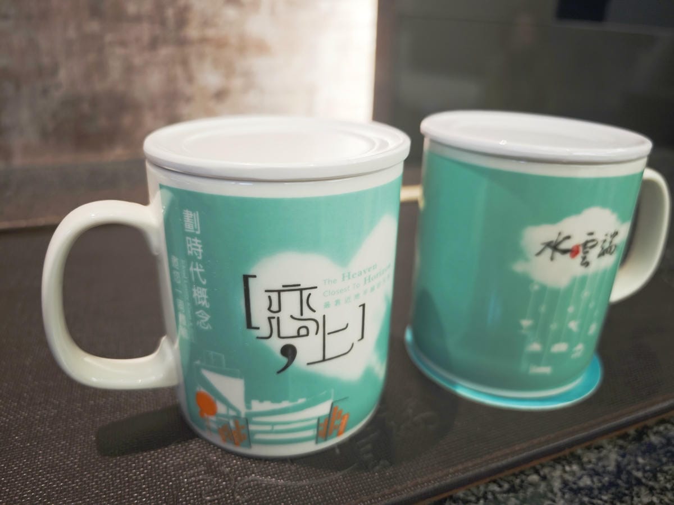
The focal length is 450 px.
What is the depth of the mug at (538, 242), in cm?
19.9
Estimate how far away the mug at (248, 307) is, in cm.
16.0
